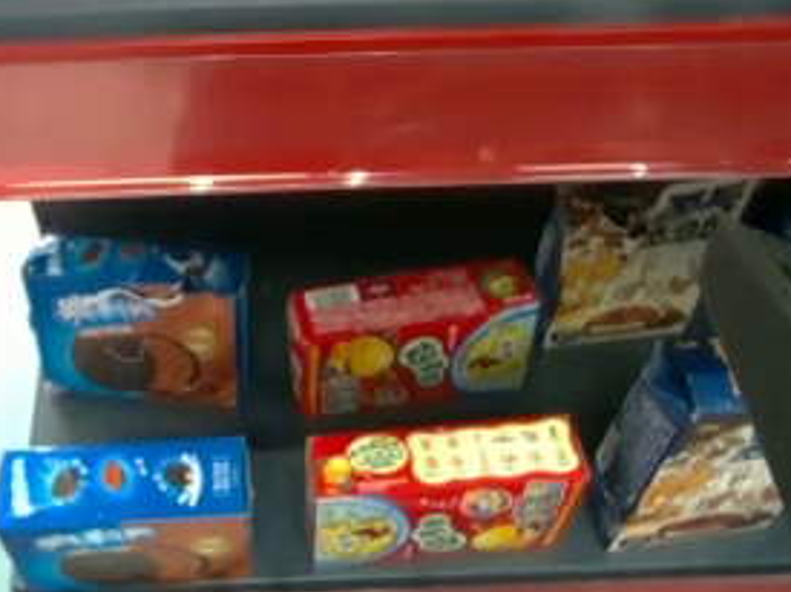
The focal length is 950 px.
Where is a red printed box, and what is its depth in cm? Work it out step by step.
Position in the image: (404, 334)
Edges: (292, 353), (532, 322)
Size in pixels = √((532 - 292)² + (353 - 322)²) = 242 px
Real size ≈ 15.0 cm
Depth = focal length × real size / size in pixels = 950 × 15.0 / 242 = 58.9 cm
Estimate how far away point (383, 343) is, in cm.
57.9
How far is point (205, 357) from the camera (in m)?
0.606
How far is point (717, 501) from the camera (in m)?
0.533
